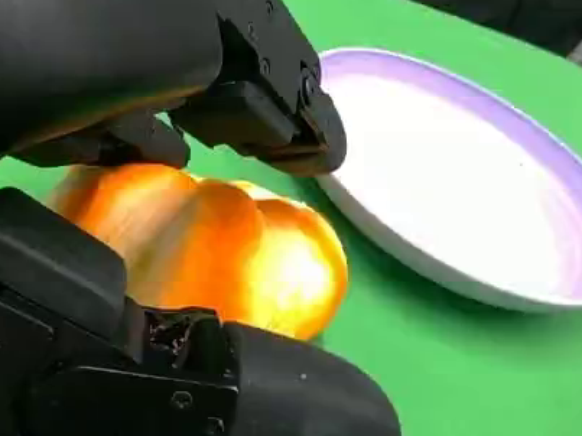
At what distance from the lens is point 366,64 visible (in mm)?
353

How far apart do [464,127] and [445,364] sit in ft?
0.636

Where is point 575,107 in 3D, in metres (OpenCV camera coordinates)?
(0.238, -0.093, 0.506)

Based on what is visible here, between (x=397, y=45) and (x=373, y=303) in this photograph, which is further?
(x=397, y=45)

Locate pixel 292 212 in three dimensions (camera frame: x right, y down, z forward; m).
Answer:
(0.000, -0.001, 0.174)

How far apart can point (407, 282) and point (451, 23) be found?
1.220 feet

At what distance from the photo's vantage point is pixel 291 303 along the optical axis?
0.529ft

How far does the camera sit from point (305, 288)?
166 millimetres

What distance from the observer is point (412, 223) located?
0.282 meters

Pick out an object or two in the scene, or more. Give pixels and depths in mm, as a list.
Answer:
- plate (484, 199): 327 mm
- bun (213, 249): 147 mm

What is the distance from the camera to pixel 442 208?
30.4 centimetres

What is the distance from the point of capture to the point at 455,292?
0.810ft

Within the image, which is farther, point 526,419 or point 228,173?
point 228,173

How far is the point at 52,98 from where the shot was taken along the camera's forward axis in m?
0.065

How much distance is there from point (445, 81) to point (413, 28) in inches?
5.37

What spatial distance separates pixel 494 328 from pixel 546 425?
0.146 feet

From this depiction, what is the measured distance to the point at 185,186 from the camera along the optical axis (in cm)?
15.4

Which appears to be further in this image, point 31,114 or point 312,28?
point 312,28
